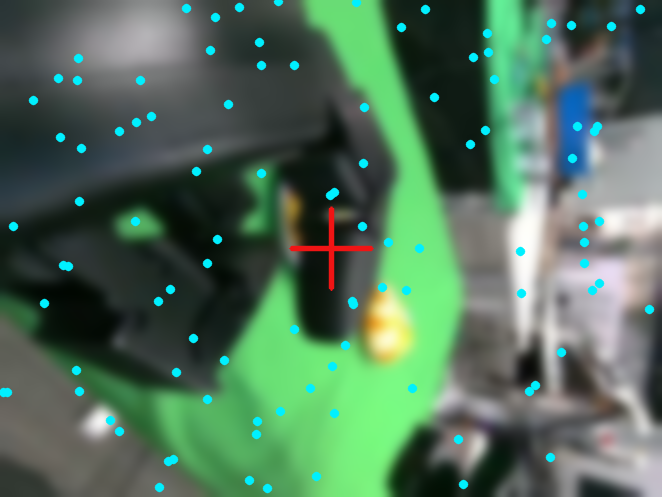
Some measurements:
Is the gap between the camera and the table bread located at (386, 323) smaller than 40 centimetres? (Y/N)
N.
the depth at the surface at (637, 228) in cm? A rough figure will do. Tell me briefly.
I'd say 427 centimetres.
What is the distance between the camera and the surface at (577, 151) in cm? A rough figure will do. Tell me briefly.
105 centimetres or so.
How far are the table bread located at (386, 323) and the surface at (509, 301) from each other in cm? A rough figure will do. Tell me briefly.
Roughly 102 centimetres.
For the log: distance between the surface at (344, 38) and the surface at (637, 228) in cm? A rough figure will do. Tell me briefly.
Estimated: 492 centimetres.
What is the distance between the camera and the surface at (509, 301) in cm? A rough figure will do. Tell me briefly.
I'd estimate 139 centimetres.
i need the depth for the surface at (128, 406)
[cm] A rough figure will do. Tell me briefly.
That's 30 centimetres.
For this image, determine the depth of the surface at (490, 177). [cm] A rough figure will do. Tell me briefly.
Roughly 108 centimetres from the viewpoint.
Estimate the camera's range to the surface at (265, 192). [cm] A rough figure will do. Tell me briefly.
Roughly 38 centimetres.
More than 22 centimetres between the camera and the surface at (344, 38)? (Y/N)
Y.
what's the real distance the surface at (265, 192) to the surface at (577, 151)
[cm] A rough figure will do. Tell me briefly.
Approximately 98 centimetres.
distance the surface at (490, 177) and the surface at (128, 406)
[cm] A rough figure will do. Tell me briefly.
They're about 102 centimetres apart.
